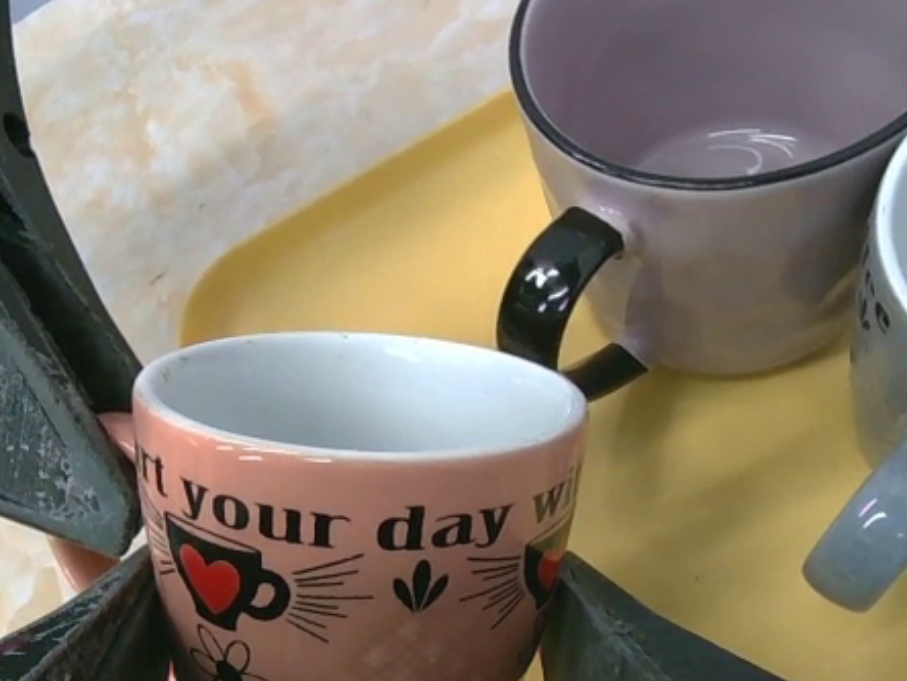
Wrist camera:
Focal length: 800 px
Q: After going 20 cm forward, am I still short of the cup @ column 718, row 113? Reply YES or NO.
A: NO
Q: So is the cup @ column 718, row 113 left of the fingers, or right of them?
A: right
